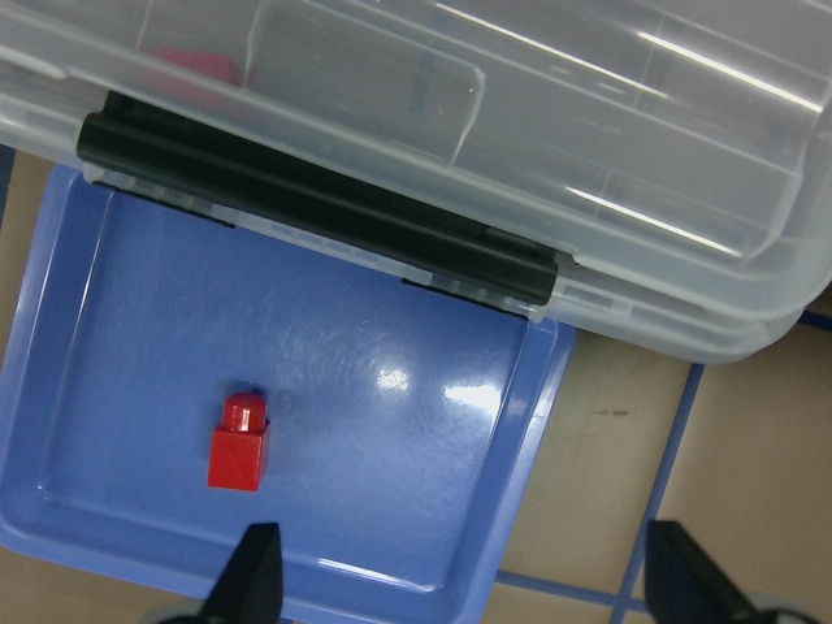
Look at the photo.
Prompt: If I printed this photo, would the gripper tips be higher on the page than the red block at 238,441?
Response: no

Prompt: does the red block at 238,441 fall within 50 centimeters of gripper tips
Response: yes

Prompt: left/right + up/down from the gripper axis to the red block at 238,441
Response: left by 12.6 centimeters, then down by 4.5 centimeters

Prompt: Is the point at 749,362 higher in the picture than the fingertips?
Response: yes

